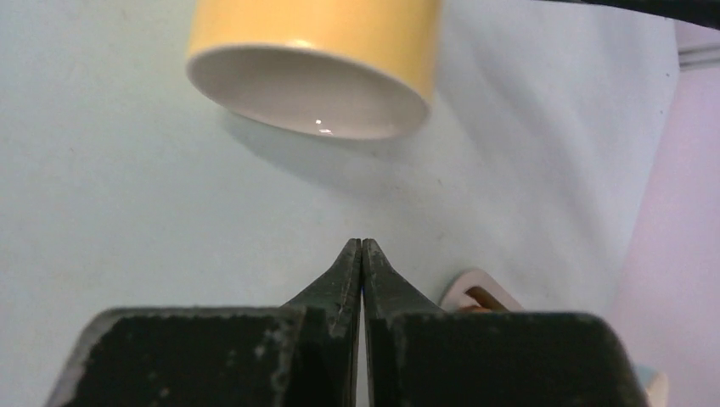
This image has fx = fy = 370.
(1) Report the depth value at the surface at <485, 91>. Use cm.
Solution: around 26cm
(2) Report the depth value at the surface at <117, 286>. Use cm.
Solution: around 13cm
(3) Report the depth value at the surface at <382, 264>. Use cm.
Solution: around 11cm
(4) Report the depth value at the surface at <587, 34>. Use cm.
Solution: around 37cm
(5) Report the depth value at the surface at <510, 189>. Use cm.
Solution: around 31cm
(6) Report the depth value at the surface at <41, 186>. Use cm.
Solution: around 11cm
